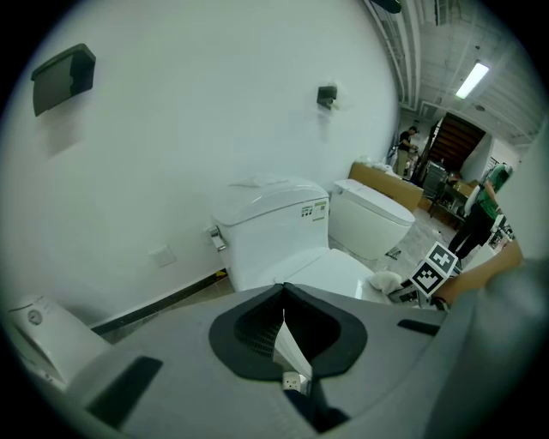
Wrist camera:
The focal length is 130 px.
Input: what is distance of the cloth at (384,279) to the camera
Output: 11.4 inches from the camera.
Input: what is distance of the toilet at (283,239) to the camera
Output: 15.9 inches from the camera.
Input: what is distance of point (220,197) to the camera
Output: 12.8 inches from the camera.
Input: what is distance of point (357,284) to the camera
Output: 12.8 inches from the camera.
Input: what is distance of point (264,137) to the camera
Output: 20.8 inches from the camera.
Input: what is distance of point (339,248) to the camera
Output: 43.1 inches from the camera.
